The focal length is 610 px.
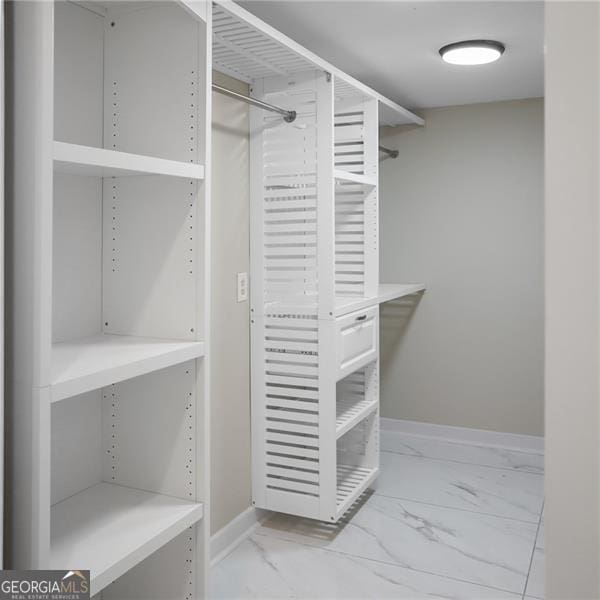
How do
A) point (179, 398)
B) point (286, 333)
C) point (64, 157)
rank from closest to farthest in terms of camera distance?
point (64, 157) < point (179, 398) < point (286, 333)

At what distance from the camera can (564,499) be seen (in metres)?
0.75

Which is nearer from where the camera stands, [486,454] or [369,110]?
[369,110]

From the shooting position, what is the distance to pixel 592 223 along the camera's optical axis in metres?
0.72

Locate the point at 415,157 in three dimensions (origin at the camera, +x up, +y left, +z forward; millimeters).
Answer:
(962, -779, 4105)

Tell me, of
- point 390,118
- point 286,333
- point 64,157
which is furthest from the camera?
point 390,118

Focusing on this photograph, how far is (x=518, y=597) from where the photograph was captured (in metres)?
2.28

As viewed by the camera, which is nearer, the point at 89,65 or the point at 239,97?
the point at 89,65

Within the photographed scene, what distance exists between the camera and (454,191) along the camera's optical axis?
4.02 m

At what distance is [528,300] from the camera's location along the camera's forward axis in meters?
3.86

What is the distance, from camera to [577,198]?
2.40ft

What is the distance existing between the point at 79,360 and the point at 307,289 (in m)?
1.40

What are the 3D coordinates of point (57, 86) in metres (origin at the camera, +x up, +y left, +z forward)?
(0.56, 0.63, 1.59)

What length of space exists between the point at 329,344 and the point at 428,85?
173 centimetres

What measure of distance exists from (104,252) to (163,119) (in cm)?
41

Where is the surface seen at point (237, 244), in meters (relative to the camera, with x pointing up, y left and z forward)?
(0.24, 0.27, 2.66)

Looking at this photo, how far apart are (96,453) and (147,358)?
51 centimetres

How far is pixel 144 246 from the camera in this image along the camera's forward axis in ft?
5.43

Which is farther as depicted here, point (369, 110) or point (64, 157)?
point (369, 110)

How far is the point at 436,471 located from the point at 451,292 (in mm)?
1183

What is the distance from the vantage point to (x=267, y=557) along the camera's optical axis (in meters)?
2.57

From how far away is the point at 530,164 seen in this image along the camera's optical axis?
3.80m

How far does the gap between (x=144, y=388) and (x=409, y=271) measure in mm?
2822
